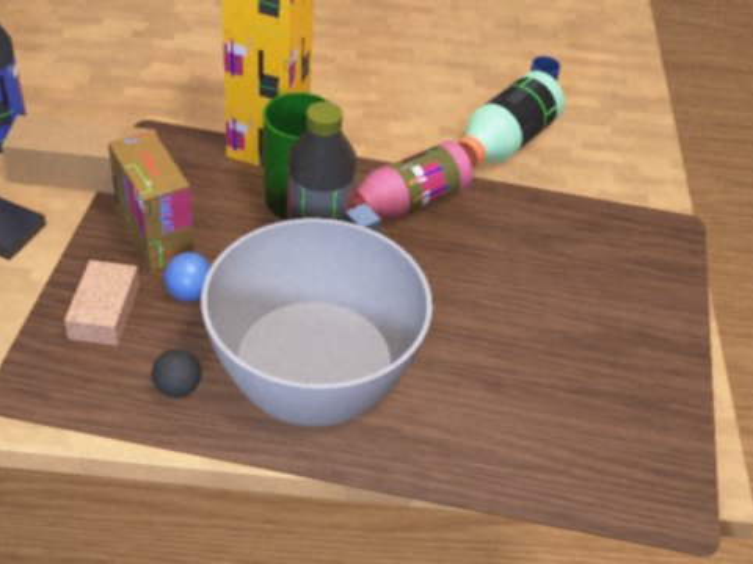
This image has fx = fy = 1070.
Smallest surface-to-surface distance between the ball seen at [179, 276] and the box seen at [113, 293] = 2.5 centimeters
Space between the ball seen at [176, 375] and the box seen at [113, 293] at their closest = 5.0 centimeters
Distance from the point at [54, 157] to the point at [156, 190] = 15.4 centimeters
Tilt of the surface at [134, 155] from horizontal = 0°
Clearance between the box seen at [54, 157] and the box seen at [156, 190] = 1.0 centimeters
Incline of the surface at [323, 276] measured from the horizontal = 70°
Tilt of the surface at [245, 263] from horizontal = 77°
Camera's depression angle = 46°
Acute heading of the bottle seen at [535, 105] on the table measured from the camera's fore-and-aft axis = 35°
